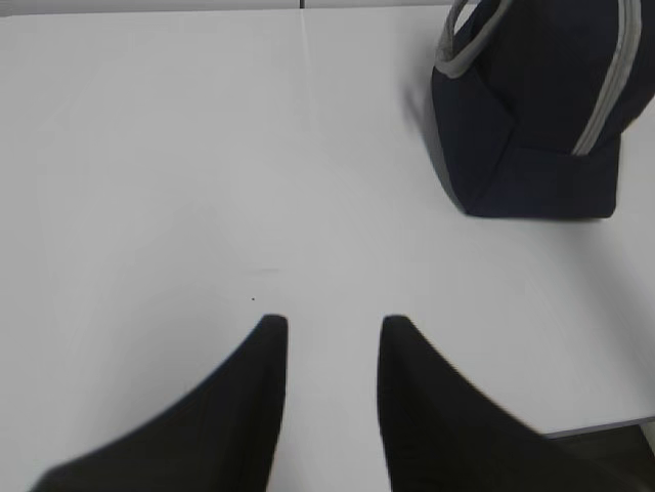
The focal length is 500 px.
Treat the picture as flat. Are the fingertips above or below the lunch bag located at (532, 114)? below
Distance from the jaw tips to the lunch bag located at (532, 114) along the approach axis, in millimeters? 305
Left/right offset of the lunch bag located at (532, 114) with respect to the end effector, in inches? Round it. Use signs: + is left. -6
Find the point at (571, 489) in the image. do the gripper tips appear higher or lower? higher
